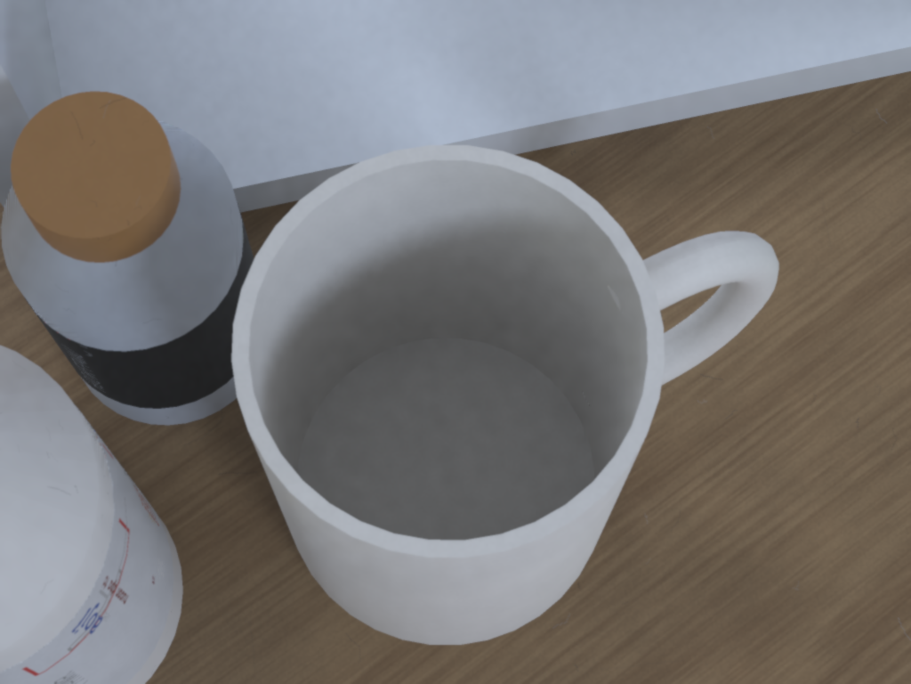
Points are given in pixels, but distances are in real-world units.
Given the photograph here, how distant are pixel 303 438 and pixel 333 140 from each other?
0.073m

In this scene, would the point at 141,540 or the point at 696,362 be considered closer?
the point at 141,540

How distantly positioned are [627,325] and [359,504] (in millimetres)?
104

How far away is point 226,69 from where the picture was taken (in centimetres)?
41.9

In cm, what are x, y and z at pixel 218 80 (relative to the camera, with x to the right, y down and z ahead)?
(-5.8, -6.4, 41.8)

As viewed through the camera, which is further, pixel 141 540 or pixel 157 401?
pixel 157 401

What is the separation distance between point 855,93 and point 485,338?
0.118 meters

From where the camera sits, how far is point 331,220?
31.7 cm

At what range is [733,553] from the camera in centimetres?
39.9

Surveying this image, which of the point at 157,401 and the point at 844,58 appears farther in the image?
the point at 844,58

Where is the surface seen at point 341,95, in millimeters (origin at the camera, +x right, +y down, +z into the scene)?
(-28, -60, 417)

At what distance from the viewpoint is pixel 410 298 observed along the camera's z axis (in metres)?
0.380

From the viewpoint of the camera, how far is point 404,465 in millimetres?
401

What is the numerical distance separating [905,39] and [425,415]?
15.2 centimetres

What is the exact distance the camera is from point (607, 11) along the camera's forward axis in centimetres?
42.5

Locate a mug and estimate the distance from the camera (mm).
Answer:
(464, 378), 407 mm

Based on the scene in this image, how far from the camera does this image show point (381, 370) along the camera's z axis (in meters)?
0.408

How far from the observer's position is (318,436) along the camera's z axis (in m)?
0.403
